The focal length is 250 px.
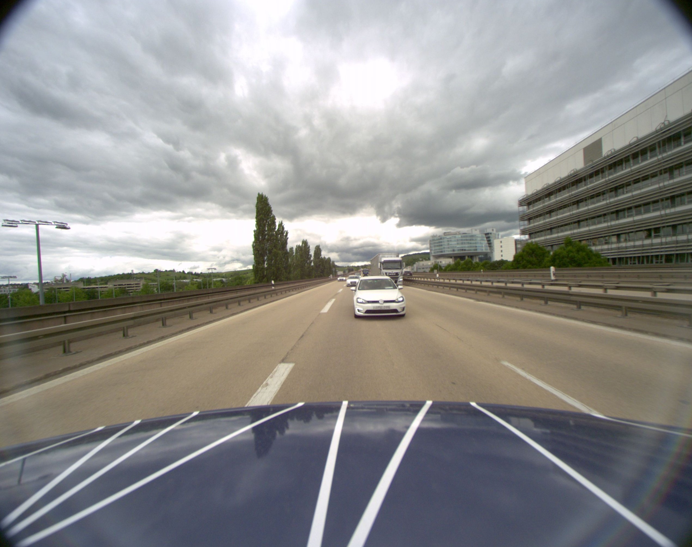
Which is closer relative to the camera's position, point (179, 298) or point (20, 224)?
point (179, 298)

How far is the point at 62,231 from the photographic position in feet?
67.3

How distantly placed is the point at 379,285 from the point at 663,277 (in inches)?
890

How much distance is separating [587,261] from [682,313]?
3760 cm

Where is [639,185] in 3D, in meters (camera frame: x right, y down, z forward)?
(55.51, -16.57, 47.48)

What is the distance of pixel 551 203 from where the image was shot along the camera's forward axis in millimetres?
60780

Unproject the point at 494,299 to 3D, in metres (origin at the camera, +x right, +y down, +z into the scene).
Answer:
(7.52, 1.35, 12.65)

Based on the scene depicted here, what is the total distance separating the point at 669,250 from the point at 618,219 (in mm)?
11295

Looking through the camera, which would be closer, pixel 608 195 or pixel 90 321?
pixel 90 321

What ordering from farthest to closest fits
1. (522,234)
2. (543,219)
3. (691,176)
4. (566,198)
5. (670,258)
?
(522,234) → (543,219) → (566,198) → (670,258) → (691,176)

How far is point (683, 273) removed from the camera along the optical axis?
636 inches

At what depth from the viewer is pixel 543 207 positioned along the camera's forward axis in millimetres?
63686

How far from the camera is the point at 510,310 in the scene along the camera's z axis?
397 inches

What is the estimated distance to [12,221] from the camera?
1903 cm

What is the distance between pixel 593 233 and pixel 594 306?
60576mm

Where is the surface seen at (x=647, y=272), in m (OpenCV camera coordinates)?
(21.85, -0.06, 18.06)

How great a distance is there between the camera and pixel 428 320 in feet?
28.4

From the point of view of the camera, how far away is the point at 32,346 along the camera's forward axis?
14.2 feet

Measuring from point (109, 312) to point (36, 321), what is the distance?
5.63 ft

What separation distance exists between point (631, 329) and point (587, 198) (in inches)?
2559

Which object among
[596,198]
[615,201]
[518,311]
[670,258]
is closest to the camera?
[518,311]

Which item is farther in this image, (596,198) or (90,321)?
(596,198)

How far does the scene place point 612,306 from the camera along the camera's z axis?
21.9ft
